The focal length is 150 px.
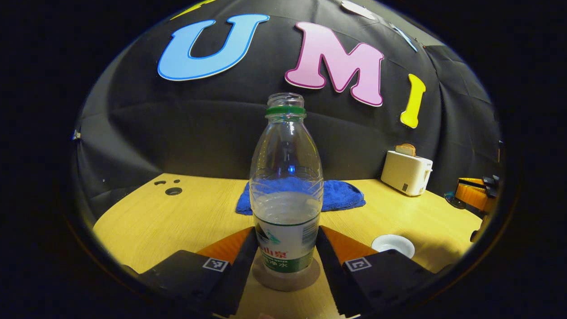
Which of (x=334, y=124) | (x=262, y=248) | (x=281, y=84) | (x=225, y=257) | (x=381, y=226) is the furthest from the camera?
(x=334, y=124)

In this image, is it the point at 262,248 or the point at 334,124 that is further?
the point at 334,124

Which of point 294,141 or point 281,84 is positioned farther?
point 281,84

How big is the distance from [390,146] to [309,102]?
413 mm

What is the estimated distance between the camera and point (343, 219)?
26.4cm

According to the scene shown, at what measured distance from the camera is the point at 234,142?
380 millimetres

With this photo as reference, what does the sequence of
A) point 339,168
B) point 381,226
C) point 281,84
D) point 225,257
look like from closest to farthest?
point 225,257 < point 381,226 < point 281,84 < point 339,168

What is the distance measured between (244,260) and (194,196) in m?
0.294

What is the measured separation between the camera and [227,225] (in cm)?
21.8

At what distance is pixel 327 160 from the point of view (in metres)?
0.459

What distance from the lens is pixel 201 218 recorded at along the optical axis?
225mm

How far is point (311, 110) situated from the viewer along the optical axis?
376 millimetres

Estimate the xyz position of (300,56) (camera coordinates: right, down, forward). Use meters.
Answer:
(0.043, -0.314, 0.293)

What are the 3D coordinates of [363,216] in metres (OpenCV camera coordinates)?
(0.181, 0.148, 0.273)

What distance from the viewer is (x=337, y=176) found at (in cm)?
50.4

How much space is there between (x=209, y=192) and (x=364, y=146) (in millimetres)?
519

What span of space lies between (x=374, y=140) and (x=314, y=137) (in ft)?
0.822

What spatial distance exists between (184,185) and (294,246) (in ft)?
1.267

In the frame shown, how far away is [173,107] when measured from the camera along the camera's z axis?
29.9 centimetres

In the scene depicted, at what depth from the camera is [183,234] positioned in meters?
0.167

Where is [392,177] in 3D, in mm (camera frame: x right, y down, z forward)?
(455, 82, 479)

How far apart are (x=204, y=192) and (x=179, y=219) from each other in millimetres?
129
